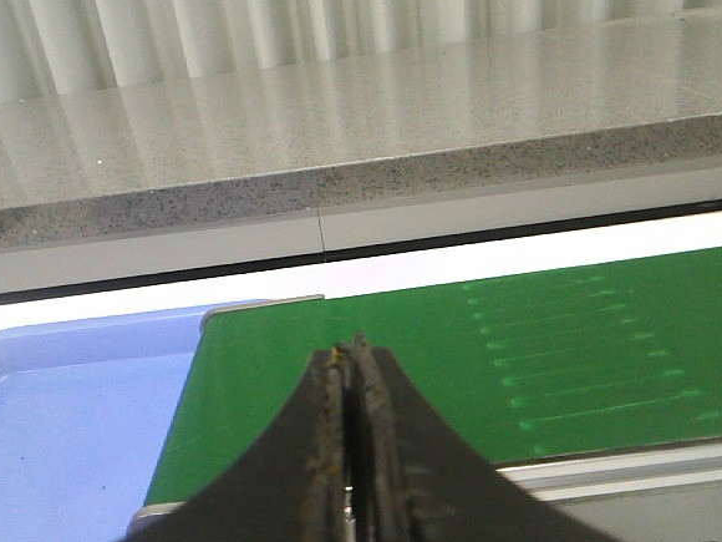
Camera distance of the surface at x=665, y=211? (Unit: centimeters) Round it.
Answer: 59 cm
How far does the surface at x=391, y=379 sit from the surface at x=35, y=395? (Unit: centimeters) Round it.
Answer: 42 cm
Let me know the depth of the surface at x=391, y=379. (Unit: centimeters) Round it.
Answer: 10 cm
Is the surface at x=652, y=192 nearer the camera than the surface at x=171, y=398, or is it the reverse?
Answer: The surface at x=171, y=398
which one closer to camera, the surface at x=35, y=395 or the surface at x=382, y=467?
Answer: The surface at x=382, y=467
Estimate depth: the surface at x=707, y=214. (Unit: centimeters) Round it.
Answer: 56 cm
